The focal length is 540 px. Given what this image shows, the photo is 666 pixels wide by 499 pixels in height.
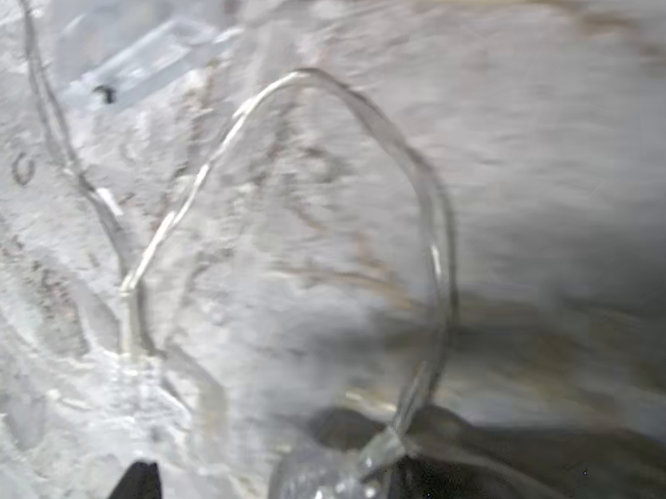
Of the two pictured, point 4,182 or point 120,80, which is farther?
point 4,182

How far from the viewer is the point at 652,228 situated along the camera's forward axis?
0.279 ft

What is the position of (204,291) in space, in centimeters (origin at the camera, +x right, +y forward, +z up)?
(-3.3, 13.4, -0.9)

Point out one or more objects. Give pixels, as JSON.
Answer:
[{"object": "string lights", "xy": [420, 187]}]

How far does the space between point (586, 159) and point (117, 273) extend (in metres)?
0.122

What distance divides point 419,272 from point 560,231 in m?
0.025

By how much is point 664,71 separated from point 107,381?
0.482 feet

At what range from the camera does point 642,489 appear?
0.283 ft

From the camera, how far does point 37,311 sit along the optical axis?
17.3 cm

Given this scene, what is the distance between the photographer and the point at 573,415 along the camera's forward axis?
9.1cm

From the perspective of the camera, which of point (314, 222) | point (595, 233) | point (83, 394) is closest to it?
point (595, 233)

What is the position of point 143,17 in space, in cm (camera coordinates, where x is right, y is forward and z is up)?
(-4.6, 12.1, 5.3)

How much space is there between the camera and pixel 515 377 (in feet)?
0.313

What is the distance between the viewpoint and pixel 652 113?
8.5 cm

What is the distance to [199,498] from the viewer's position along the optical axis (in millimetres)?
132

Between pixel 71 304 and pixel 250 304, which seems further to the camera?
pixel 71 304

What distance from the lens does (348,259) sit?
11.2 cm

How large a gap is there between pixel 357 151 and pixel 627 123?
48 millimetres
